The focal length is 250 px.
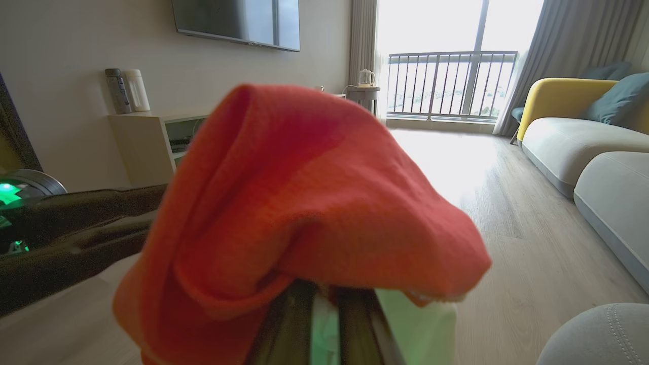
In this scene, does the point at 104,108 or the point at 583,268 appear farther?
the point at 104,108

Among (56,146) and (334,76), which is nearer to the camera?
(56,146)

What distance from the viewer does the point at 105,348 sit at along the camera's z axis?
24.20 inches

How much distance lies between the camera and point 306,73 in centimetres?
229.8

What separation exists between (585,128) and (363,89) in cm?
180.8

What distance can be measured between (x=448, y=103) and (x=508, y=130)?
80.0cm

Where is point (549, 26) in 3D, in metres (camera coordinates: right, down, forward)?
(2.182, -1.495, 2.295)

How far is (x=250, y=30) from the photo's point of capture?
62.24 inches

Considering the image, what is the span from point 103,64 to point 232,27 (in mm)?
742

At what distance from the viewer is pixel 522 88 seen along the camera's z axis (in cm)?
256.9

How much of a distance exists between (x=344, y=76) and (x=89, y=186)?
8.854 feet

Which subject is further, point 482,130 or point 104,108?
point 482,130

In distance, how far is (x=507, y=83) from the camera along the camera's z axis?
9.394 ft

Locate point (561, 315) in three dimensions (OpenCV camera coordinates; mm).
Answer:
(684, 387, 682)

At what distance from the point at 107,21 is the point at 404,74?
3126 mm

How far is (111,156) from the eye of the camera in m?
1.062

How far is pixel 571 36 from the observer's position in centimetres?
222.7

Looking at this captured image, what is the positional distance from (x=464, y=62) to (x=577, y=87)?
1.460m

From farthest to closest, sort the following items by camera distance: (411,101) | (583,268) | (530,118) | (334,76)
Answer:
(411,101)
(334,76)
(530,118)
(583,268)

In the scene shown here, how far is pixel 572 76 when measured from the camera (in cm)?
230.3

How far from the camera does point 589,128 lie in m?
1.407

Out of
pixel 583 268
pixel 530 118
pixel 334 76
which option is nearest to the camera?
pixel 583 268

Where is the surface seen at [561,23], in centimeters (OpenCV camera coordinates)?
(225.8, -149.1, 223.7)
